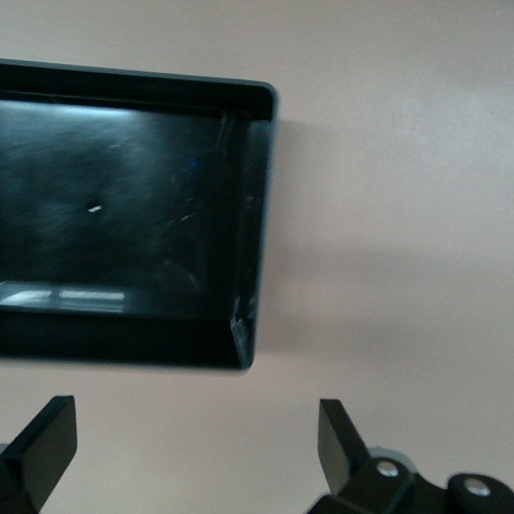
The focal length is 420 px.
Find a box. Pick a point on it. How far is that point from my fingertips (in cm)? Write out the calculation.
Where the fingertips would meet: pixel (201, 409), depth ≈ 16.4 cm
Box: pixel (74, 209), depth ≈ 41.5 cm
Ahead = object depth - fingertip depth = 41.5 - 16.4 = 25.1 cm
Right of the fingertips ≈ -14.4 cm
Down from the fingertips ≈ -10.9 cm
Distance = √(ahead² + right² + down²) = √(25.1² + (-14.4)² + (-10.9)²) = 30.9 cm
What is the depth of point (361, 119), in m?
0.410
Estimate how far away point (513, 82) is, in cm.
41.0
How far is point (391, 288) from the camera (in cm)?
45.3
